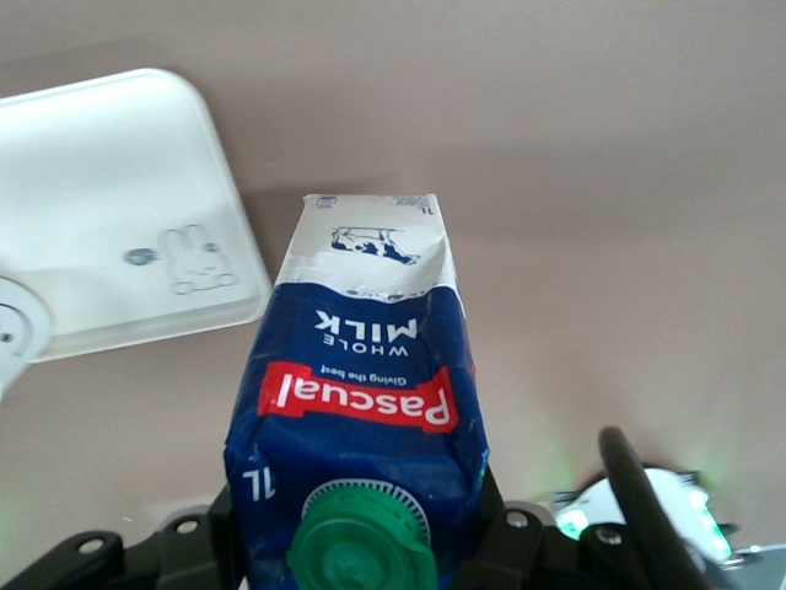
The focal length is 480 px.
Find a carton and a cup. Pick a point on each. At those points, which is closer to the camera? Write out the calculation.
Carton: at (362, 382), depth ≈ 13.6 cm
Cup: at (14, 333), depth ≈ 39.1 cm
Comparison: 13.6 < 39.1
Closer to the camera: carton
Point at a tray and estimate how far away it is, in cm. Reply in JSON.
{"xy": [112, 209], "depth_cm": 39.3}
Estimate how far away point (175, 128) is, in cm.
36.3
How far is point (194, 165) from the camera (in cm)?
37.8
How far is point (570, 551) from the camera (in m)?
0.11
